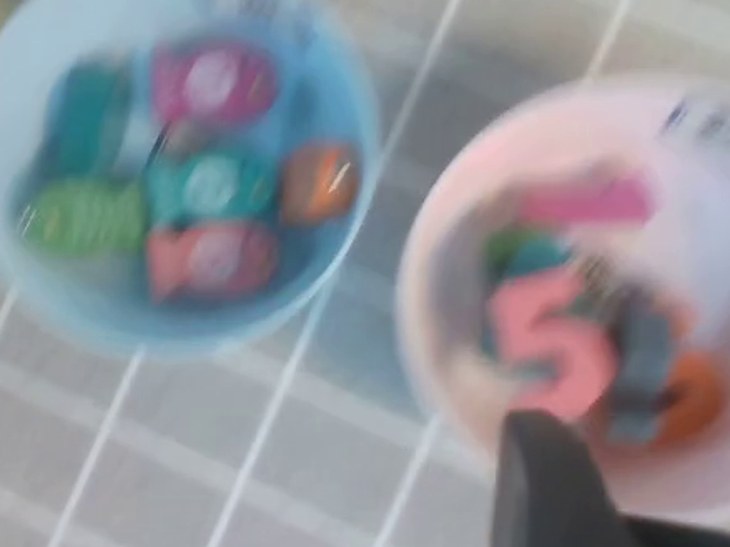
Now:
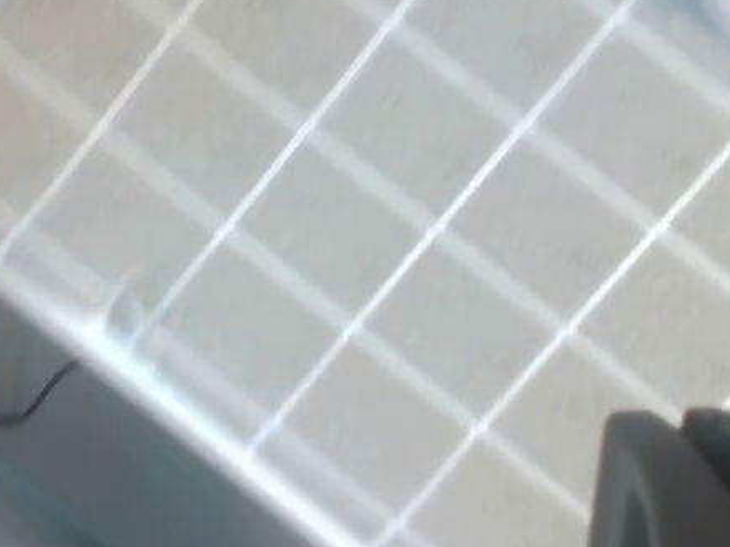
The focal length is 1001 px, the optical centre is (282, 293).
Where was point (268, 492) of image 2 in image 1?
out of view
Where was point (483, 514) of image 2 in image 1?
out of view
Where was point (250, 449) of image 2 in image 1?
out of view
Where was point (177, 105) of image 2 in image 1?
out of view
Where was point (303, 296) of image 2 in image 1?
out of view
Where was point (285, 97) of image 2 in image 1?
out of view
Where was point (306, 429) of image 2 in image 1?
out of view
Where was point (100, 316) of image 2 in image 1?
out of view
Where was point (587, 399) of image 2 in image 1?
out of view
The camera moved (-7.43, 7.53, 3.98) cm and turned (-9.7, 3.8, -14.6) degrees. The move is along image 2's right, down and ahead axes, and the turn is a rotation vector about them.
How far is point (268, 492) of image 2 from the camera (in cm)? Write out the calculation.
Same point in image 1: out of view, so can't triangulate
Depth: about 30.8 cm
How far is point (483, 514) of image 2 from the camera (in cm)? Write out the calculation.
Same point in image 1: out of view, so can't triangulate
Depth: about 30.1 cm
